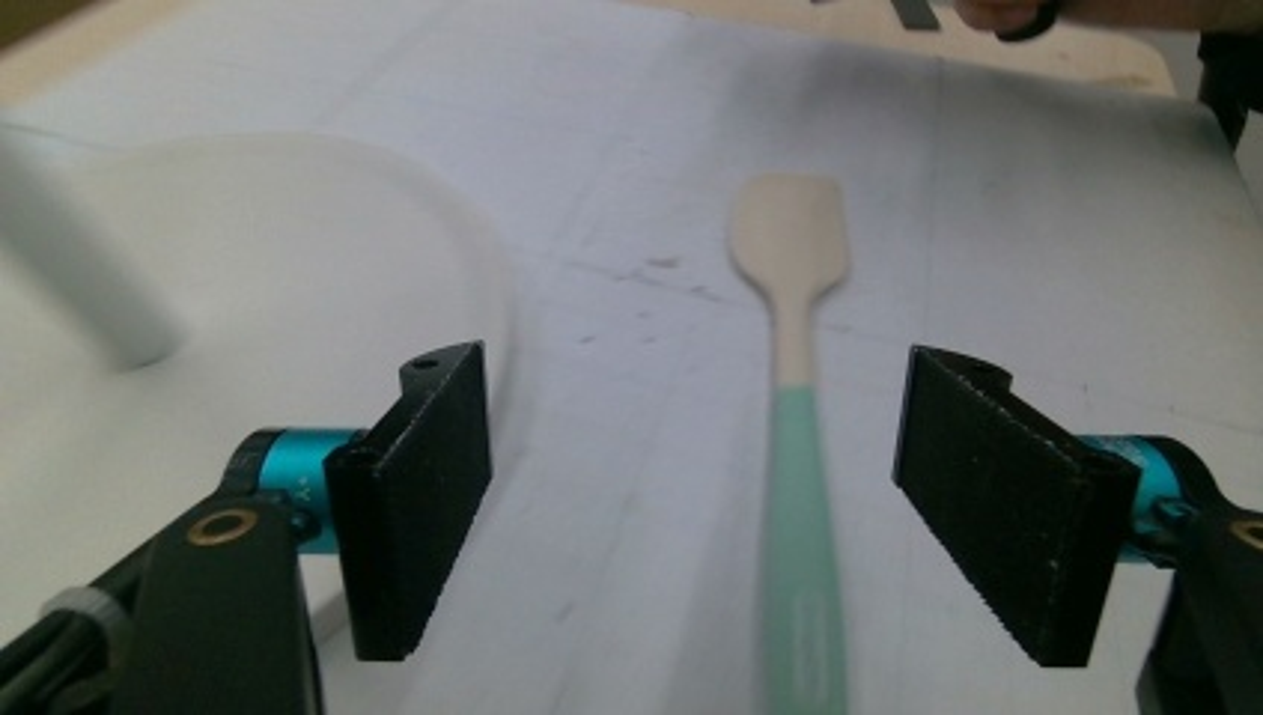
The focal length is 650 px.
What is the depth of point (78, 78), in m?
0.306
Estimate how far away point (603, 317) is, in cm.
21.2
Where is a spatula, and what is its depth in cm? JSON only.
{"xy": [787, 242], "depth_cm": 23.7}
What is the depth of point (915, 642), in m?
0.151
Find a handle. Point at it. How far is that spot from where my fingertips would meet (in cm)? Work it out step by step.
Where the fingertips would meet: at (686, 400), depth: about 11.4 cm
Handle: at (805, 665), depth: about 14.6 cm
Ahead = object depth - fingertip depth = 14.6 - 11.4 = 3.2 cm
Right of the fingertips: about 3.0 cm
Down from the fingertips: about 6.2 cm
Total distance = sqrt(ahead^2 + right^2 + down^2) = sqrt(3.2^2 + 3.0^2 + 6.2^2) = 7.6 cm
